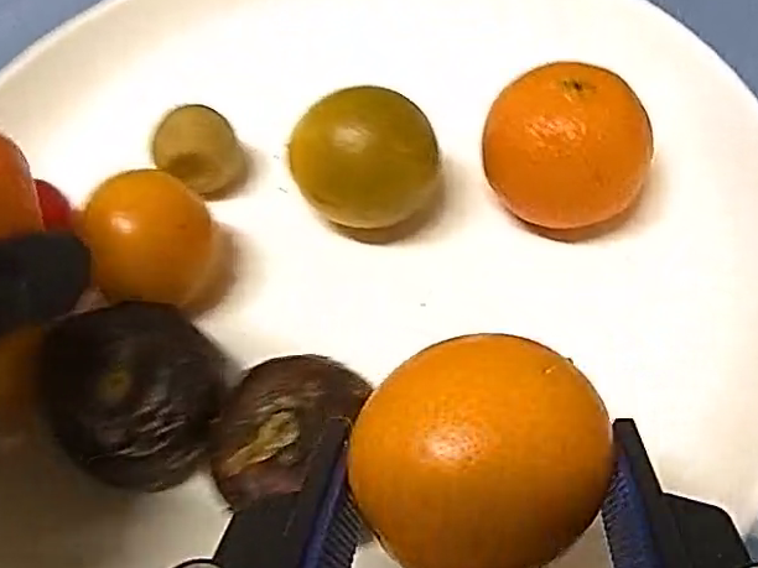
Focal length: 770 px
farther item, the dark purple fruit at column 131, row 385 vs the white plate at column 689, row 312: The white plate.
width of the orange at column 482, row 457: 0.037 m.
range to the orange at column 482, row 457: 0.095 m.
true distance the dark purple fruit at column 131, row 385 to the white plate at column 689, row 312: 0.132 m.
